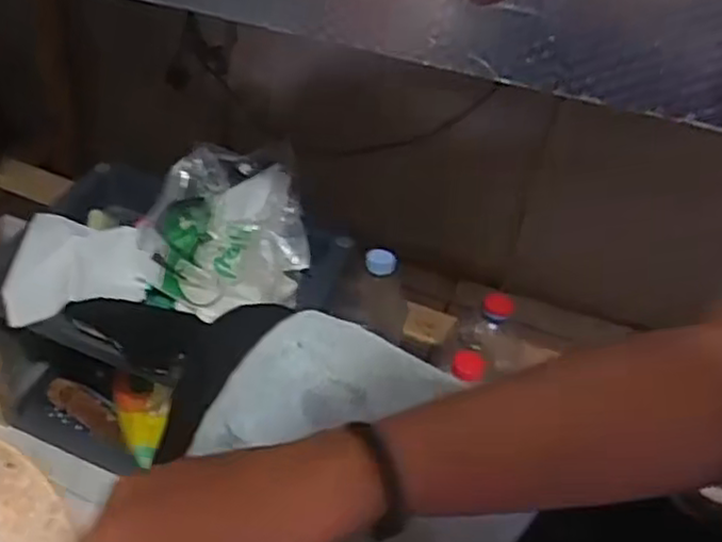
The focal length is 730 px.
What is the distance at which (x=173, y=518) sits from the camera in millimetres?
310

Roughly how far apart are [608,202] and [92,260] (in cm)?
72.5

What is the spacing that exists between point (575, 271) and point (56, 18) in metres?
0.95

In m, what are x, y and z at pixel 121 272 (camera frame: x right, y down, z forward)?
(-0.299, 0.002, 0.883)

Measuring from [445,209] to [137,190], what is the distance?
46.8 centimetres

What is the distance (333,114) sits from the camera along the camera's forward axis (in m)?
1.28

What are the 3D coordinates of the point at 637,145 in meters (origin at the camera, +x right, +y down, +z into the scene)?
(0.355, -0.168, 1.043)

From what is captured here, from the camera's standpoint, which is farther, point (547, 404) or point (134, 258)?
point (134, 258)

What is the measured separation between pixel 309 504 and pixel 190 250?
21.93 inches

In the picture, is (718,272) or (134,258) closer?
(134,258)

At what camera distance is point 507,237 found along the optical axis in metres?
1.19

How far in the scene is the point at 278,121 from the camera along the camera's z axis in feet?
4.28

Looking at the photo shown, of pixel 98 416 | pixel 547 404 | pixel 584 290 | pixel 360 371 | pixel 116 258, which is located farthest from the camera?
pixel 584 290

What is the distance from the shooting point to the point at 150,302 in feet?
2.87

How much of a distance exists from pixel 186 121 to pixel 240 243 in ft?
2.17

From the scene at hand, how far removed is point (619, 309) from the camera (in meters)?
1.25

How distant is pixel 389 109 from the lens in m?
1.27

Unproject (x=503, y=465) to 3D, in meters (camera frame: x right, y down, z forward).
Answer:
(0.063, 0.090, 0.363)

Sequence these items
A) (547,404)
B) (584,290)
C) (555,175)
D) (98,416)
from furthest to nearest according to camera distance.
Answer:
(584,290), (555,175), (98,416), (547,404)

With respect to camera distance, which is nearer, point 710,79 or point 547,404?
point 547,404

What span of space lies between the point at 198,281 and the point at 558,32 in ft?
1.57

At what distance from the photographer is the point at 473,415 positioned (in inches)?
14.28

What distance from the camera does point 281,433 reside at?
485 millimetres
